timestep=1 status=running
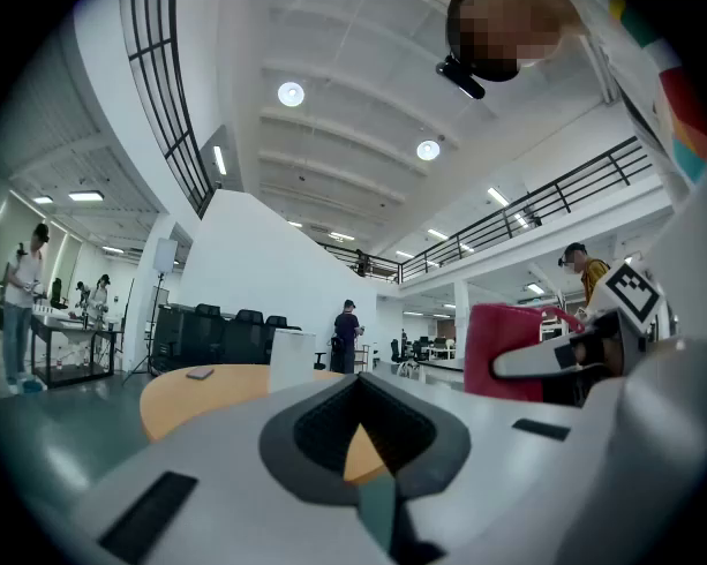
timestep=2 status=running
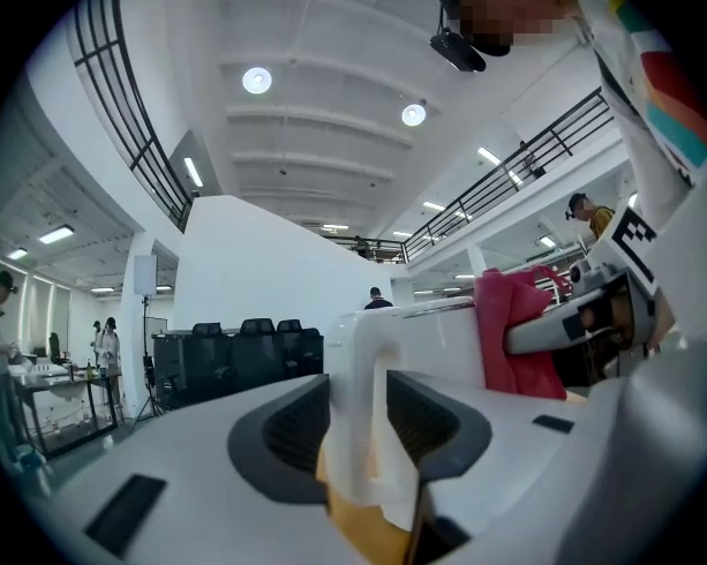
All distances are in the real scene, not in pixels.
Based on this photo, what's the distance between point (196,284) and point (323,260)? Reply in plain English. Just about 224 cm.
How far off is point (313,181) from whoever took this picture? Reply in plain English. About 592 cm from the camera.
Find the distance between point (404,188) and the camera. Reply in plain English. Somewhere near 630 cm.
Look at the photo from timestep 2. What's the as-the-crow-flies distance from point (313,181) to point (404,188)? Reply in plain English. They're about 351 cm apart.
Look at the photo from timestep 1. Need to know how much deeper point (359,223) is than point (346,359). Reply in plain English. Around 545 cm deeper.
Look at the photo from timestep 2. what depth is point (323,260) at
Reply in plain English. That's 324 cm.
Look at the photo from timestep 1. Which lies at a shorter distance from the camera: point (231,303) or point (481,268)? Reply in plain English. The nearer one is point (231,303).
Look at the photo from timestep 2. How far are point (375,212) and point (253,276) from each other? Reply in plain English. That's roughly 695 cm.
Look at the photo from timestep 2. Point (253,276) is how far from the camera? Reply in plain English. 269 cm from the camera.
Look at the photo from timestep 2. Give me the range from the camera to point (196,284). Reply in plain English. Maybe 230 cm.
